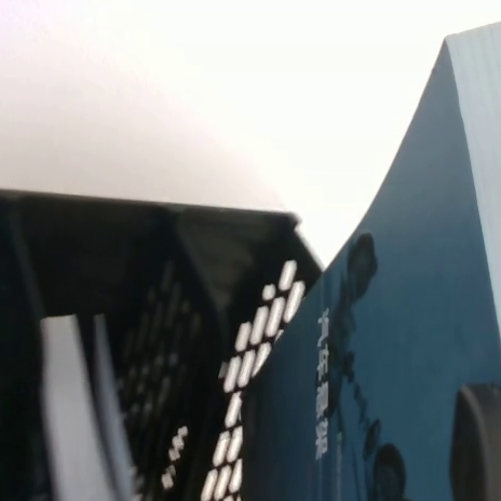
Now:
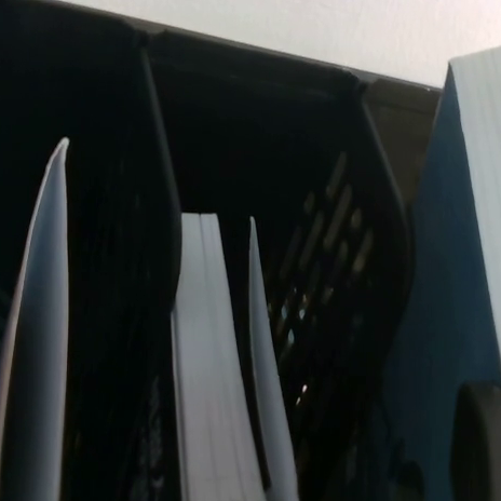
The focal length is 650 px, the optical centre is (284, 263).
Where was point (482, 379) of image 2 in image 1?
on the gripper
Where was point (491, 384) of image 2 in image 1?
on the gripper
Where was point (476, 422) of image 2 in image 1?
on the gripper
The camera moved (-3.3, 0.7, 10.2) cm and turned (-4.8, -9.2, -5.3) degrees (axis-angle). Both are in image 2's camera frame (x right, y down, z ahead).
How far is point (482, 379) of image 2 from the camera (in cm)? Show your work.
In image 1: it moves with the camera, so can't triangulate
Depth ≈ 11.1 cm
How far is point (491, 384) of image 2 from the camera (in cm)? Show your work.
In image 1: it moves with the camera, so can't triangulate
Depth ≈ 11.1 cm
